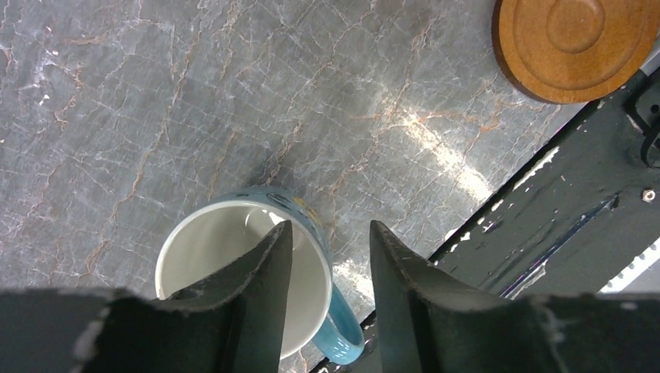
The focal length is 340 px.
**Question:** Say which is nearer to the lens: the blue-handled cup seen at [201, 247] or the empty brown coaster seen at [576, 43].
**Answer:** the blue-handled cup

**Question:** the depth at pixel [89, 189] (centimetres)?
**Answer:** 24.8 centimeters

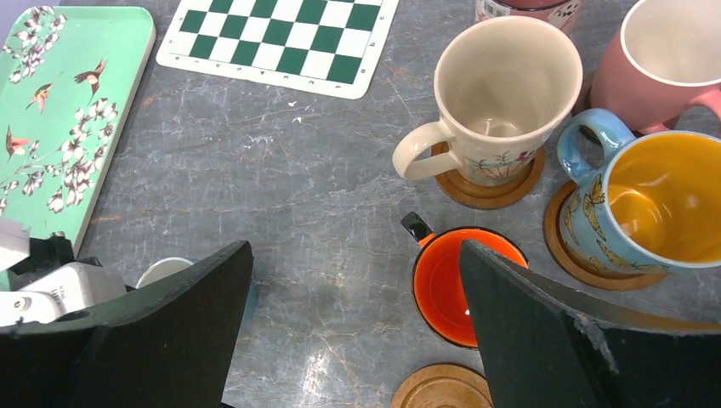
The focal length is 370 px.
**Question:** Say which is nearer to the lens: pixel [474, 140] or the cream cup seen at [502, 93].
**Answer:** pixel [474, 140]

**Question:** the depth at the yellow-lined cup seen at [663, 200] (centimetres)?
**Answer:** 29.6 centimeters

